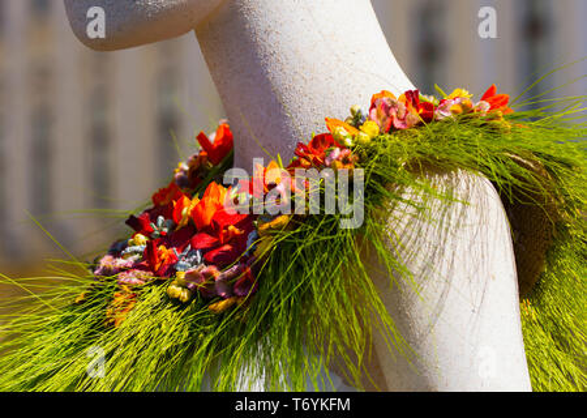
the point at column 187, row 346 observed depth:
72.2 cm
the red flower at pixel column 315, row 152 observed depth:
73.2 cm
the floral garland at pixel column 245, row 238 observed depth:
75.7 cm
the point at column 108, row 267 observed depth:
80.1 cm
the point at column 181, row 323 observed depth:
73.2 cm
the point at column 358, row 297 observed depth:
72.4 cm
